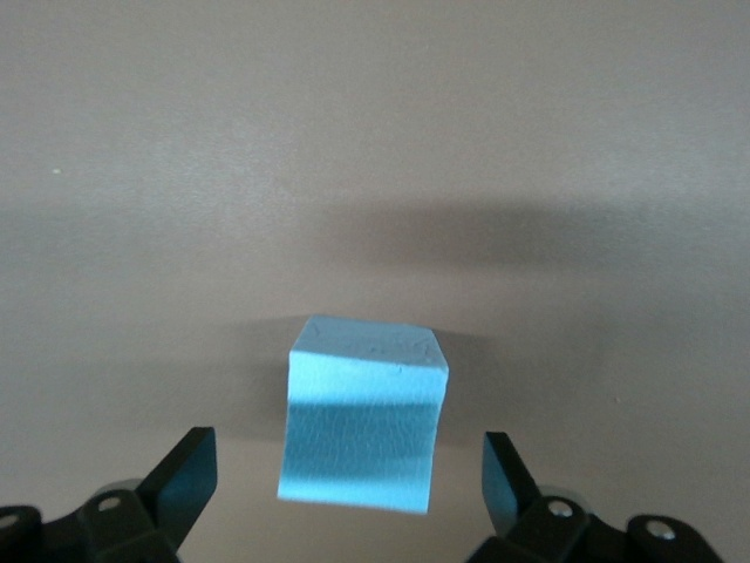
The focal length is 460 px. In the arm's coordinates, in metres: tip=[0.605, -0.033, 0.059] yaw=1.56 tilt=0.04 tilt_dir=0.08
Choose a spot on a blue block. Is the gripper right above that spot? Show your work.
Blue block: at (365, 427)
Going straight down, the gripper lands at: (350, 456)
Gap right in the image ~ 0.006 m
Gap up in the image ~ 0.011 m
Image right, in the arm's axes = (cos(yaw), sin(yaw)) = (cos(1.56), sin(1.56)) = (0.011, 1.000)
Image up, in the arm's axes = (-sin(yaw), cos(yaw)) = (-1.000, 0.011)
Move = gap right * image right + gap up * image up = 0.006 * (0.011, 1.000) + 0.011 * (-1.000, 0.011) = (-0.011, 0.006) m
Target = tip + move = (0.605, -0.033) + (-0.011, 0.006) = (0.594, -0.027) m
Length of the move = sqrt((-0.011)**2 + 0.006**2) = 0.013 m
Lined up (within 0.02 m)? 0.013 < 0.02, so yes
